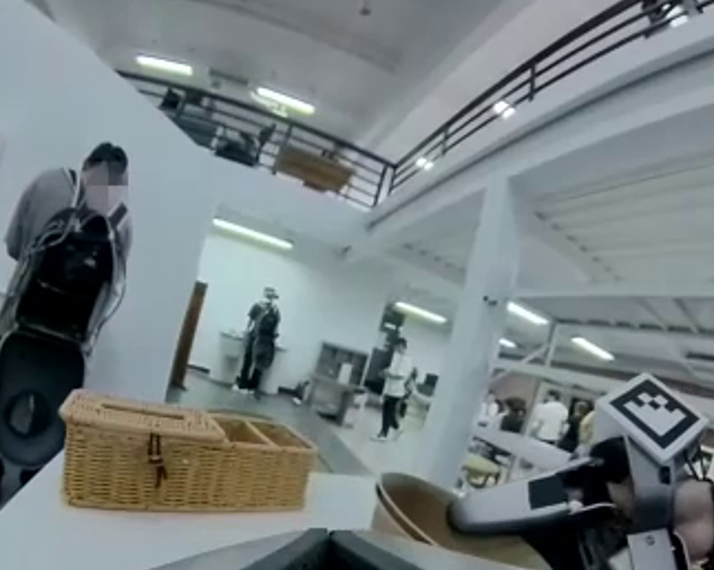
1. Please estimate how far pixel [80, 153] lies from pixel [337, 522].
(a) 3.02 meters (b) 4.84 meters
(a)
2. Compute the depth of pixel [303, 339] in camera coordinates.
(a) 3.50 meters (b) 5.18 meters (c) 7.67 meters
(b)
3. Give me the range from the camera to pixel [500, 89].
(a) 2.11 meters (b) 3.08 meters (c) 4.49 meters
(b)
4. Tell me the distance from the viewpoint to pixel [49, 469].
(a) 0.55 meters (b) 0.25 meters (c) 1.20 meters (d) 2.61 meters
(b)
5. How far off is pixel [337, 522] from whoever took this picture?
(a) 0.18 meters (b) 0.37 meters
(b)
6. is pixel [80, 153] further away than 4 meters from cam
(a) No (b) Yes
(a)
7. Which of pixel [345, 294] or pixel [454, 120] is the shorter distance from the camera?
(a) pixel [345, 294] (b) pixel [454, 120]
(b)
